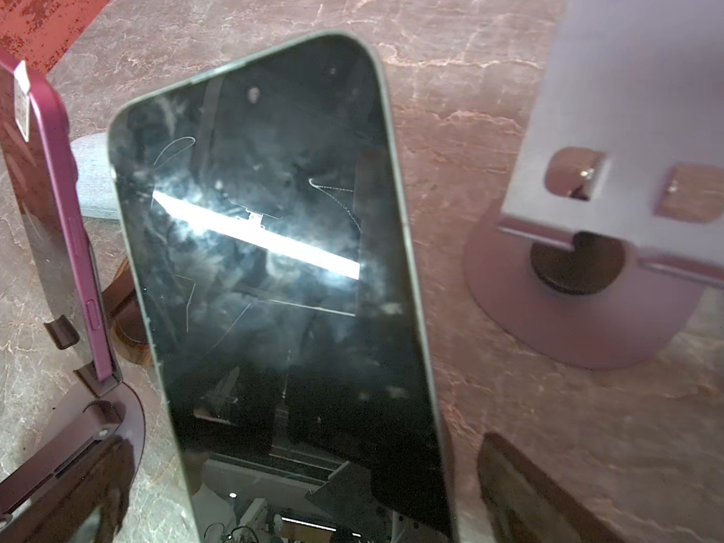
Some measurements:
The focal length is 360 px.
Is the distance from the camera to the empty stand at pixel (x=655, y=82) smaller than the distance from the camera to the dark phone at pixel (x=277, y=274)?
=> No.
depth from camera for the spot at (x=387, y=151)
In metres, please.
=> 0.069 m.
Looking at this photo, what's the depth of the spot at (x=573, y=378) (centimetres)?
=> 16.4 cm.
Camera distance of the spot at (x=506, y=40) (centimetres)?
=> 23.4 cm.
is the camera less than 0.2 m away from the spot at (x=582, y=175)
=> Yes.
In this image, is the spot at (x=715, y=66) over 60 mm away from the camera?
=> Yes.
